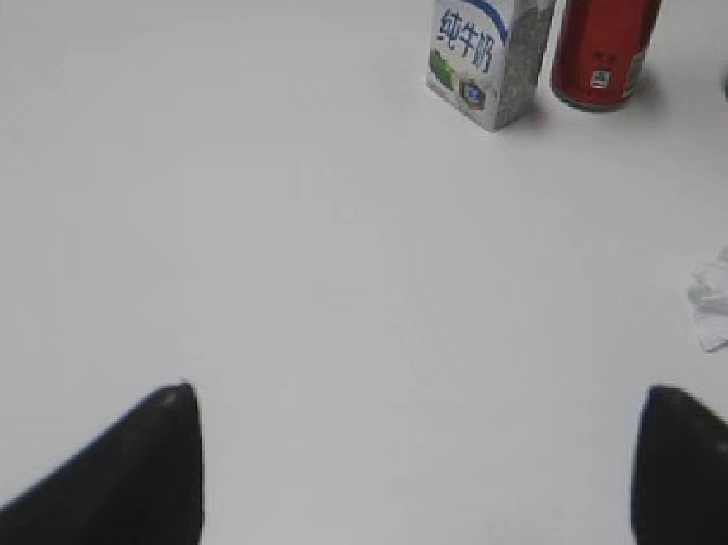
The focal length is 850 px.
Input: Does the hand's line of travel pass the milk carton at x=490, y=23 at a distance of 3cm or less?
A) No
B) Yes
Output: A)
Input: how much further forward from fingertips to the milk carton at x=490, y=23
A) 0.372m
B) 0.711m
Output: A)
